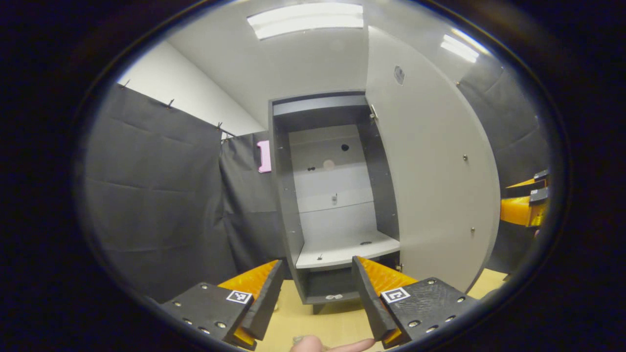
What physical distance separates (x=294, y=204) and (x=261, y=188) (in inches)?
25.94

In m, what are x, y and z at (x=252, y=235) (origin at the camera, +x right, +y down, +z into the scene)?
(-0.480, 0.519, 1.105)

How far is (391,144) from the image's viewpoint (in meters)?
0.444

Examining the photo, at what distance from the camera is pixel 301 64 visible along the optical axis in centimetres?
187.8

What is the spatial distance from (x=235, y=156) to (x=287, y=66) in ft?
6.281

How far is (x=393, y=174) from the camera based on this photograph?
46.1cm

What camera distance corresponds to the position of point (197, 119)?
111.3cm

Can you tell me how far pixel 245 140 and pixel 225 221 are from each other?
0.922m

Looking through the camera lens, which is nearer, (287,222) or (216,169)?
(287,222)

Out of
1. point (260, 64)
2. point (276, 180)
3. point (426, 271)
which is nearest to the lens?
point (426, 271)

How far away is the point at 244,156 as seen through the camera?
138.4cm

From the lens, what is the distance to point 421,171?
0.308 metres

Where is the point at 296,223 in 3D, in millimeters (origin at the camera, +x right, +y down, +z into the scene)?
(-68, 224, 647)

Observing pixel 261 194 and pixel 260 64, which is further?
pixel 260 64

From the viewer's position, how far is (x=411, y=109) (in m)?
0.284

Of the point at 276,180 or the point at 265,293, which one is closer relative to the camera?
the point at 265,293

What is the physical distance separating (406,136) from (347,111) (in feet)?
1.082

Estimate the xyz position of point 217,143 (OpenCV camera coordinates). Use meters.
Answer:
(-0.975, -0.411, 1.368)

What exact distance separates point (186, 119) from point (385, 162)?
5.084 ft

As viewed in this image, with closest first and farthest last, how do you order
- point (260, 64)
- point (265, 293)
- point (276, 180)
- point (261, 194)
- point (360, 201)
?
point (265, 293), point (276, 180), point (360, 201), point (261, 194), point (260, 64)

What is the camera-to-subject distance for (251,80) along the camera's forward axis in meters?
2.109

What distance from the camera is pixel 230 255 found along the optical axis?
1.000 m

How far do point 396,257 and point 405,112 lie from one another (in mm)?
544
